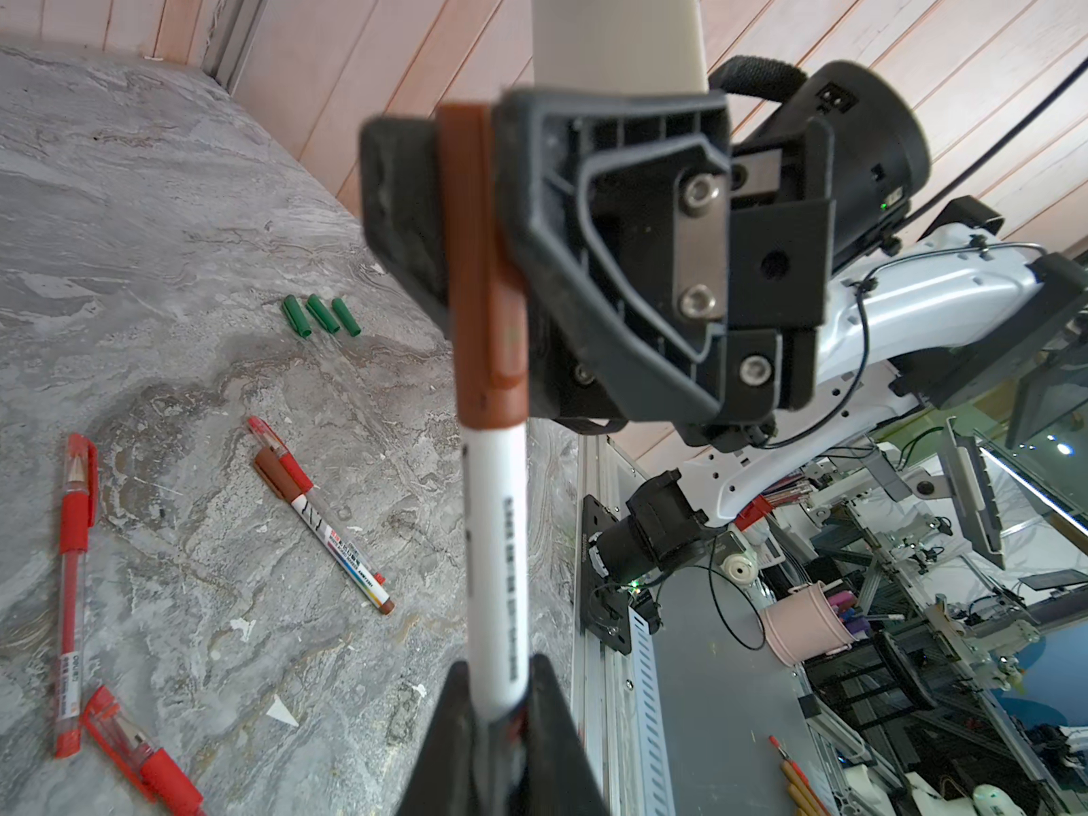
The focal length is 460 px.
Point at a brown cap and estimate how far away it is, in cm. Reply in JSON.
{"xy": [495, 400], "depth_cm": 6.5}
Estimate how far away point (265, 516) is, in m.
0.305
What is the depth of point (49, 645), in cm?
20.3
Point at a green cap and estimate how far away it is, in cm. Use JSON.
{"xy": [336, 304], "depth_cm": 47.8}
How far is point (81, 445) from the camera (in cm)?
25.0
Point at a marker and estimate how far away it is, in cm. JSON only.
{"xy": [83, 457], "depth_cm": 24.7}
